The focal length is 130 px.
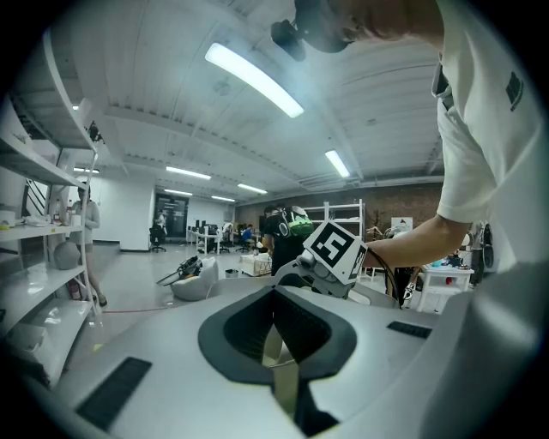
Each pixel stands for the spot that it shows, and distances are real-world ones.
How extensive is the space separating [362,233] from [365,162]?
1.95 meters

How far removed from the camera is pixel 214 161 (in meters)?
3.33

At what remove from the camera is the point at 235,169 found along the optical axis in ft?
12.64

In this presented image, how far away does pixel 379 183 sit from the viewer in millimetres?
3034

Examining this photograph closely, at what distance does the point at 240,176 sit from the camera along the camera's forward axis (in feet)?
14.46

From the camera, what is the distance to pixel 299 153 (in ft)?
9.46

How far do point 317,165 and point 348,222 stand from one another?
1927 millimetres

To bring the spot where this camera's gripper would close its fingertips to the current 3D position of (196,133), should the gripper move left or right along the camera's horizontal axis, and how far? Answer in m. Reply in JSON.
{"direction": "left", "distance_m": 1.458}

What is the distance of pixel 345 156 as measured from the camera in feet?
8.83

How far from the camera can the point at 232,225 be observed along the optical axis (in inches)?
202.93

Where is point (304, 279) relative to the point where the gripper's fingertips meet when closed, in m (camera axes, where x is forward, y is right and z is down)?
(0.111, 0.051, 0.057)

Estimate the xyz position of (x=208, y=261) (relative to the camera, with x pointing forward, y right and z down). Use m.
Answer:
(2.091, -1.139, 0.752)

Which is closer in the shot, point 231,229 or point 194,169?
point 194,169

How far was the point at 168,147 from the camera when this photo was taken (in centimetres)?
241.9

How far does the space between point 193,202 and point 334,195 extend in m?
5.33

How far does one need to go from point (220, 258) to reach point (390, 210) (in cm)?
547.2

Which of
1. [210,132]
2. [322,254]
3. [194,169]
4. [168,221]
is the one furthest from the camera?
[168,221]

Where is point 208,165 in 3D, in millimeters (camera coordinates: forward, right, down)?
(3541, -1964, -1654)

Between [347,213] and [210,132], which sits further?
[347,213]

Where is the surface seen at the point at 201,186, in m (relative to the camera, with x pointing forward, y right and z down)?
(4.719, -2.853, -1.314)

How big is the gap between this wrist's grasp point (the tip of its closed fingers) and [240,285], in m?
0.29

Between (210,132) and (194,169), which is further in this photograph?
(194,169)

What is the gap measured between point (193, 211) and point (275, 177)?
350.7cm

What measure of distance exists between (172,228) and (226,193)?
2764 mm

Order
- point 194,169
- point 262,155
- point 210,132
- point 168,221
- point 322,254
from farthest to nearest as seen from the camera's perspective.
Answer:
point 168,221 > point 194,169 > point 262,155 > point 210,132 > point 322,254

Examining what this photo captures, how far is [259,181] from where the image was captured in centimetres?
484.5

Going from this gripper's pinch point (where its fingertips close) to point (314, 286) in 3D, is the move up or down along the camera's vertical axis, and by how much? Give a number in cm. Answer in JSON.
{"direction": "down", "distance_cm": 6.1}
